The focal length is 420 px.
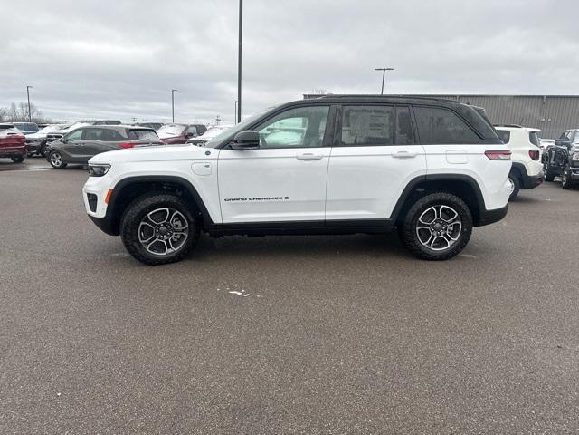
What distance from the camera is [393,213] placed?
482 centimetres

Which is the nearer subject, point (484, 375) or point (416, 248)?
point (484, 375)

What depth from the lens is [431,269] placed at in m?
4.70

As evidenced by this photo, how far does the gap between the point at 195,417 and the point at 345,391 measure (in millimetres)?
884

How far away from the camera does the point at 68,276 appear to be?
438 centimetres

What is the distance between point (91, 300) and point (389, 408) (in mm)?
2773

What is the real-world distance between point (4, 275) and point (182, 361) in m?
2.75

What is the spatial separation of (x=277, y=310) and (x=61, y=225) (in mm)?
4724

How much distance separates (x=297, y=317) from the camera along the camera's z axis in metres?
3.47

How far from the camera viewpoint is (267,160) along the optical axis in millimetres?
4531

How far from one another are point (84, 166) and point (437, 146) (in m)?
14.4

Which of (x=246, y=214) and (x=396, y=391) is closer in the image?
(x=396, y=391)

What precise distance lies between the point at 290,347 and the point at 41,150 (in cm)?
2209

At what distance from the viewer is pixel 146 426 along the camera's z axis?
2230mm

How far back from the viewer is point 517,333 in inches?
127

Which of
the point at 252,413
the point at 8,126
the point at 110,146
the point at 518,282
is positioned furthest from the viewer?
the point at 8,126

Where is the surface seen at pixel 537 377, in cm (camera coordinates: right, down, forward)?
(159, 102, 267)

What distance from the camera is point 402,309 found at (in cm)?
364

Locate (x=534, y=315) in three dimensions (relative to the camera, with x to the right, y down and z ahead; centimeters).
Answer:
(207, 83, 353)

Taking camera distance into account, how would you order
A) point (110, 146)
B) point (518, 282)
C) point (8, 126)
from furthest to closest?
point (8, 126) → point (110, 146) → point (518, 282)

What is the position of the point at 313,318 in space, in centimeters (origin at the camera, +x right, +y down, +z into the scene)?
(20, 84, 345)

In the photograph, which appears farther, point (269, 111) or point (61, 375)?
point (269, 111)

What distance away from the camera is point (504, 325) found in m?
3.35
